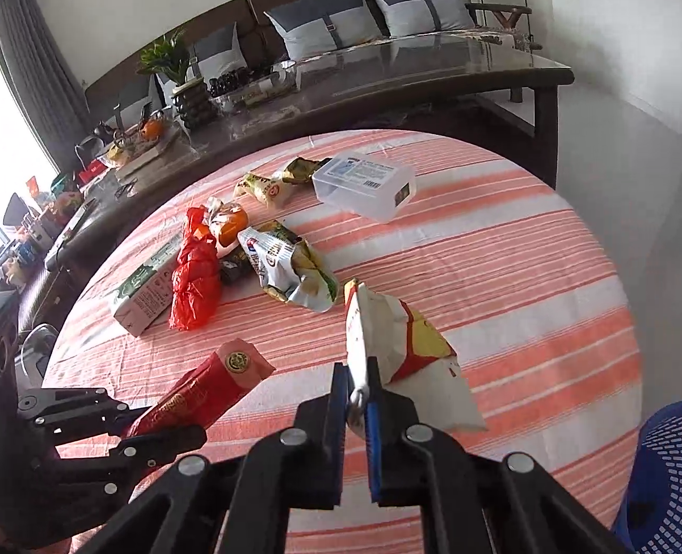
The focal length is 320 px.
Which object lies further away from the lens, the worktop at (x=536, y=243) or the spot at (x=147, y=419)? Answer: That would be the worktop at (x=536, y=243).
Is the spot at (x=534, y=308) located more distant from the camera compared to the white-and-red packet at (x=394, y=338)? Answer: Yes.
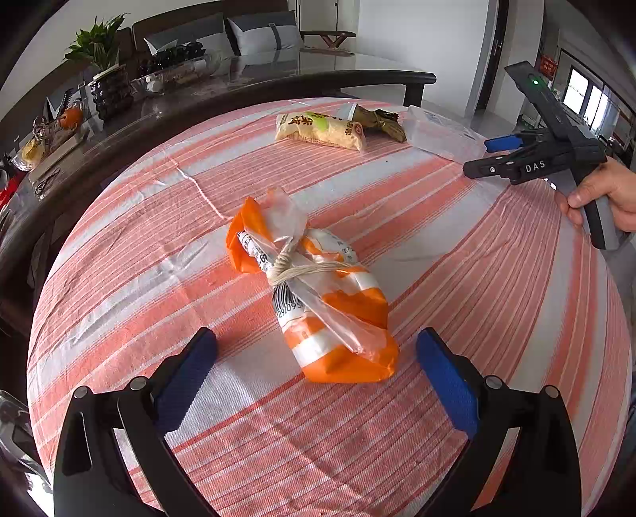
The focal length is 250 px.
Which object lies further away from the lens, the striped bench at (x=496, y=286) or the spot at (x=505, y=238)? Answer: That would be the spot at (x=505, y=238).
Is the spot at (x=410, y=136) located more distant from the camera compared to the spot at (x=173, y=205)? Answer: Yes.
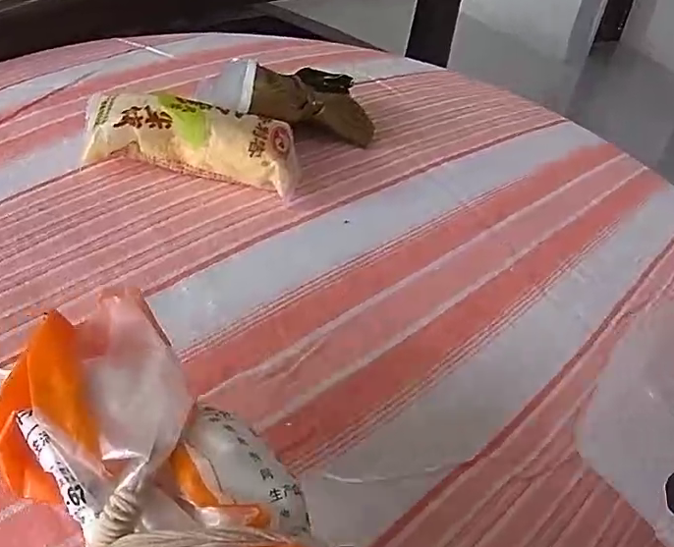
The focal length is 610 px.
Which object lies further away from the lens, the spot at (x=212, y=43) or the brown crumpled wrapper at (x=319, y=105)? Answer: That would be the spot at (x=212, y=43).
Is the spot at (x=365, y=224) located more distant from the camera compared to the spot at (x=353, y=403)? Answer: Yes.
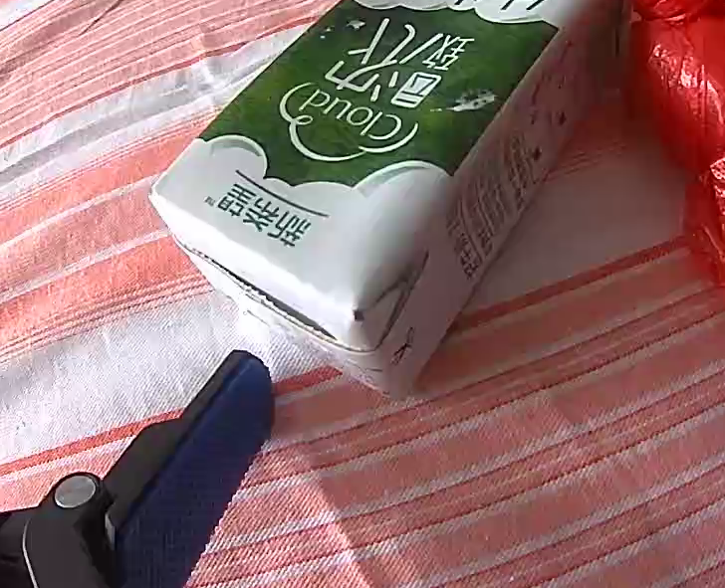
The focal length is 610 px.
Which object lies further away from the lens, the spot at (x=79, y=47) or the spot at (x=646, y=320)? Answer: That would be the spot at (x=79, y=47).
